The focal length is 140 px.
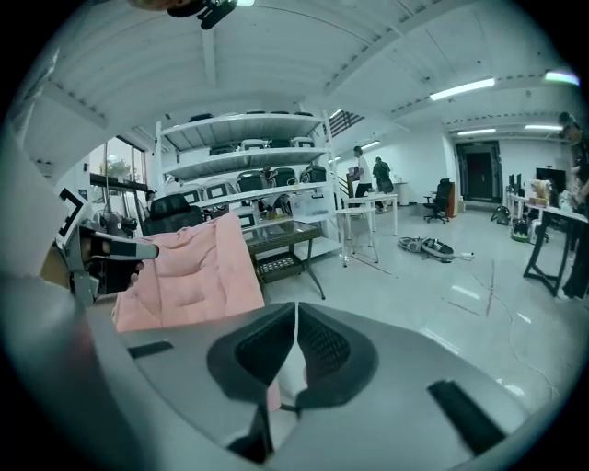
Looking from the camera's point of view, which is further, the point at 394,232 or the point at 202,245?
the point at 394,232

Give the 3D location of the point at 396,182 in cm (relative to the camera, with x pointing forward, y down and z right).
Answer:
(406.6, -183.8, 344.4)

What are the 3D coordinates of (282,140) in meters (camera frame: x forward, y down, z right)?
(1.537, -1.192, -0.188)

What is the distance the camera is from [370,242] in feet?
6.957

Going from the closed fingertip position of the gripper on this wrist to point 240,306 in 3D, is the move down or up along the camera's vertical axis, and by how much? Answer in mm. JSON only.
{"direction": "down", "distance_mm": 179}

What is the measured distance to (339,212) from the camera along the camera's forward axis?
150.4cm

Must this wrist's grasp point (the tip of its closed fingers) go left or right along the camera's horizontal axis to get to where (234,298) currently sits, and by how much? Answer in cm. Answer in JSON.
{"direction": "left", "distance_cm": 21.4}

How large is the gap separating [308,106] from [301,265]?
2630 mm

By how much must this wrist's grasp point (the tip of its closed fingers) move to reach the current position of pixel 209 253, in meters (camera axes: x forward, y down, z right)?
(0.518, 0.037, -0.431)

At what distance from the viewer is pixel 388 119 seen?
2.568 m

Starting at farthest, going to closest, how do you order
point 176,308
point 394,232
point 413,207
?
point 413,207, point 394,232, point 176,308

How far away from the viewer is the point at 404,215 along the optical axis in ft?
11.799

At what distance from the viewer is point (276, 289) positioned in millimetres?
1447

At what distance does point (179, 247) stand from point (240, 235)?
0.334 meters

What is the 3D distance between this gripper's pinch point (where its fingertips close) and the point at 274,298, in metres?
1.340

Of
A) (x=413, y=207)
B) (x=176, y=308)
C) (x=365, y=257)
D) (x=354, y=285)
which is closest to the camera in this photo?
(x=176, y=308)

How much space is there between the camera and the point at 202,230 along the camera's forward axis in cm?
63.5

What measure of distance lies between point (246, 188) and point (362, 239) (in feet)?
7.061

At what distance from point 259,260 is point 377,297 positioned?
3.759ft

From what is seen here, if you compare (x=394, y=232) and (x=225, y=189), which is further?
(x=394, y=232)

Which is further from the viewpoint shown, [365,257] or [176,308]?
[365,257]

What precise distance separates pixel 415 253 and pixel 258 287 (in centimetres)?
209.1

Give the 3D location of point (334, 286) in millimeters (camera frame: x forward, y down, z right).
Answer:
(1335, 519, 379)

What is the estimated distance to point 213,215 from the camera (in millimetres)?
1887

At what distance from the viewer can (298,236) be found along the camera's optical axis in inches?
36.23

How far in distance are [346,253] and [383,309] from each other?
1.169 meters

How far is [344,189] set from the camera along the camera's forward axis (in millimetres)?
5334
